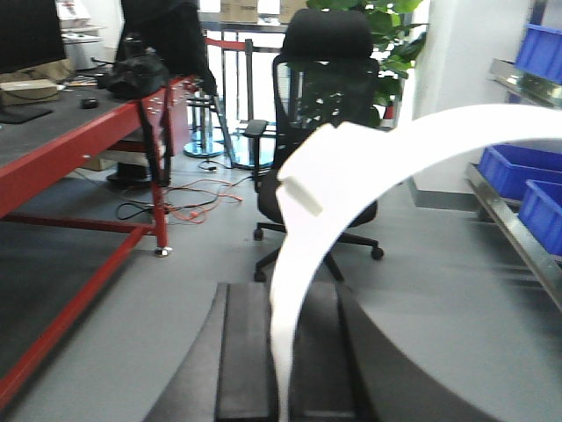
Q: Distance of the surface at <74, 248> relative to the surface at <33, 389>?
A: about 0.77 m
Q: Need the farther of the surface at <145, 332> and the surface at <360, 363> from the camera.
A: the surface at <145, 332>
Q: The surface at <74, 248> is how far from the camera?
A: about 2.02 m
